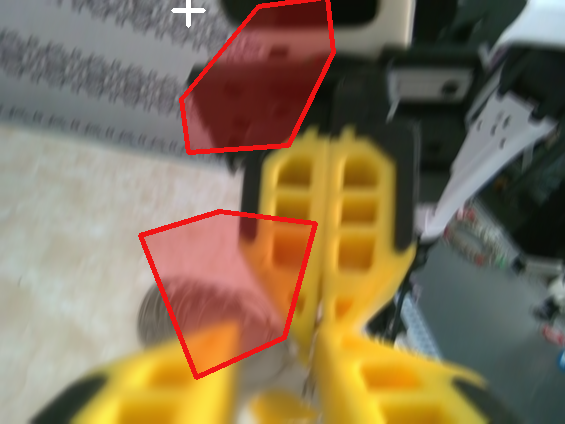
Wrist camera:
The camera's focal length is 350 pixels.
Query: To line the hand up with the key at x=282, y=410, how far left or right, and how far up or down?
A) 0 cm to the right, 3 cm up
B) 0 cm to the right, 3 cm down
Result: B
